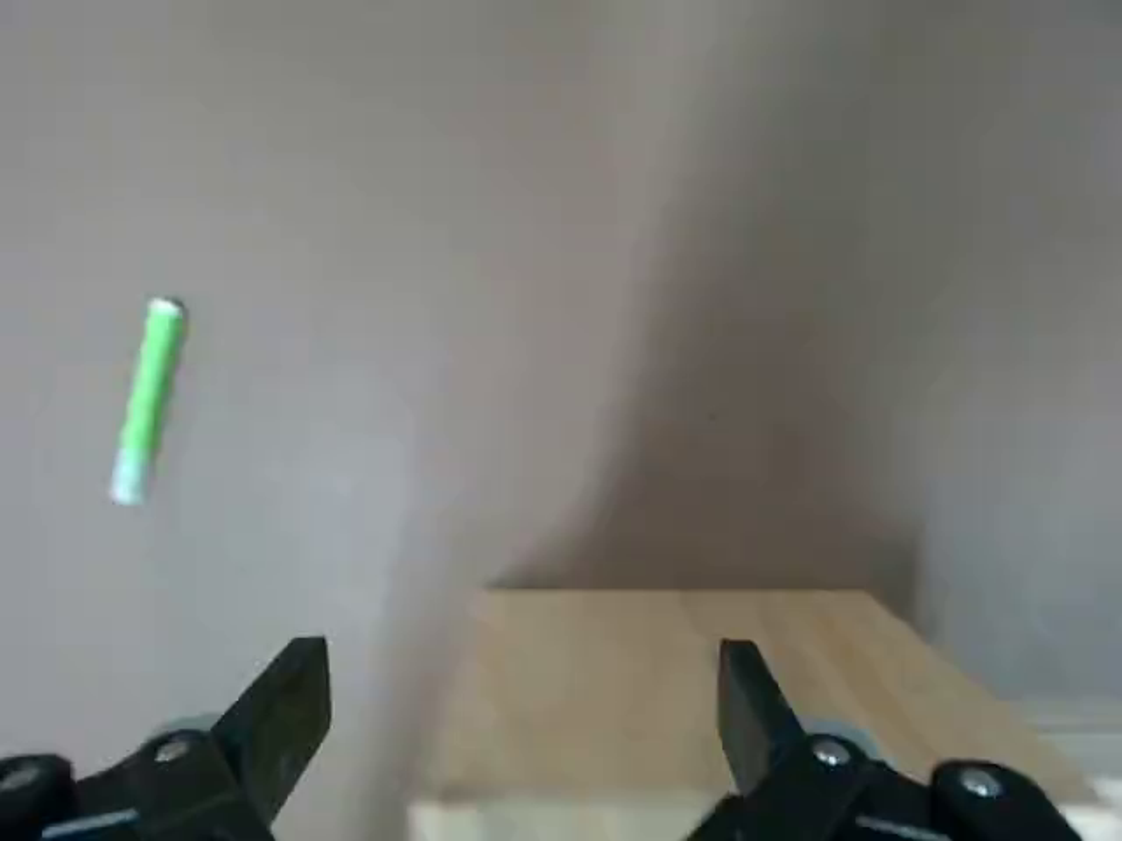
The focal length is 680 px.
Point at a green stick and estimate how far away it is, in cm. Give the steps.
Location: (151, 402)
Endpoints: (124, 505), (171, 299)
Apparent size = √((171 - 124)² + (505 - 299)²) = 211 px
True size ≈ 13.3 cm
Distance from the camera = focal length · true size / apparent size = 680 · 13.3 / 211 = 42.9 cm
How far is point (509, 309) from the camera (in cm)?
40.6
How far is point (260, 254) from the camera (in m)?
0.402
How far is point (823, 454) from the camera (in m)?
0.421
